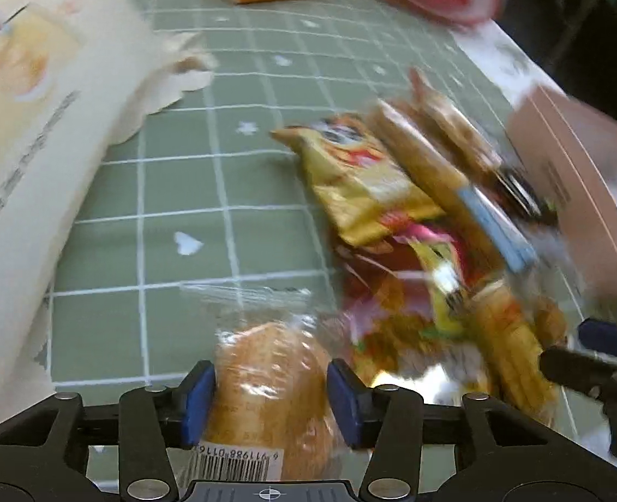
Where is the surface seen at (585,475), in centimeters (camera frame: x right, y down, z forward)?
(5.4, 4.1, 5.5)

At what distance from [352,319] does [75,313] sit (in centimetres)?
14.3

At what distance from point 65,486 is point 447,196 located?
25.4cm

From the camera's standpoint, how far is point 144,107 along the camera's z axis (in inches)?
10.55

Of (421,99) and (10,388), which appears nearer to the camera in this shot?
(10,388)

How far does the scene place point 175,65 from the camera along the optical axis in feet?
0.986

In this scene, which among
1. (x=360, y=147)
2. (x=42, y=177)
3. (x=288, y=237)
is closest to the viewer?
(x=42, y=177)

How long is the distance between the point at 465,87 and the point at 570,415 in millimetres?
353

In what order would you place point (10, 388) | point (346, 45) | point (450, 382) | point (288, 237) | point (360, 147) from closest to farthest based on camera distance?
point (10, 388) → point (450, 382) → point (288, 237) → point (360, 147) → point (346, 45)

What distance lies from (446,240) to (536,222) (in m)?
0.112

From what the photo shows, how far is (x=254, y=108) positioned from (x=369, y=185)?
11.8cm

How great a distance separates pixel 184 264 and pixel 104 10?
0.606ft

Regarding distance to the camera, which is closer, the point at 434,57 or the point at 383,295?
the point at 383,295

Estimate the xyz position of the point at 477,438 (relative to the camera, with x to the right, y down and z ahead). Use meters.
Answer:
(0.036, 0.038, 0.074)

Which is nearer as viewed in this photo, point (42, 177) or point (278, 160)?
point (42, 177)

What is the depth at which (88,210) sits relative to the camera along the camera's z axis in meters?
0.215

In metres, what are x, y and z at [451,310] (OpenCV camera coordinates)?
(0.080, 0.032, 0.217)

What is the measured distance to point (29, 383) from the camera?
0.502ft

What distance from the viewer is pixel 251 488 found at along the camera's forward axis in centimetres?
5.9

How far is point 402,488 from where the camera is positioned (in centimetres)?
6.0

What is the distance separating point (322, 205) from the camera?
0.780 ft

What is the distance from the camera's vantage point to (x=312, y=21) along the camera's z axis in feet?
1.374

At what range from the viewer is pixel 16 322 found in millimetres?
147
